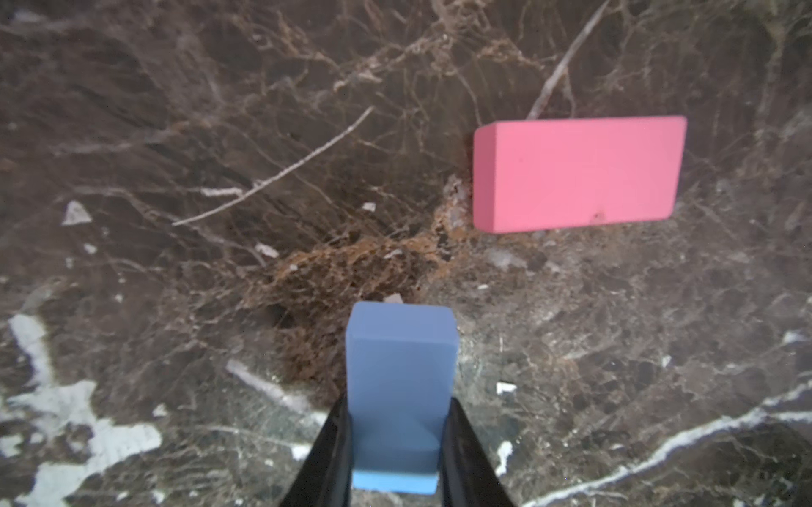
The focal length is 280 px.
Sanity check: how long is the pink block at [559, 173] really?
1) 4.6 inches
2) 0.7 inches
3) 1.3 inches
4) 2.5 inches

4) 2.5 inches

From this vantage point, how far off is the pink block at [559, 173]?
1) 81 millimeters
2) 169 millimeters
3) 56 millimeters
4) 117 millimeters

1) 81 millimeters

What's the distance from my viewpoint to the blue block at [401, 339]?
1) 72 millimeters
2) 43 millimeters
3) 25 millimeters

1) 72 millimeters

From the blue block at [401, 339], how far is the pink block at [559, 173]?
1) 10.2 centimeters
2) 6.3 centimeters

2) 6.3 centimeters

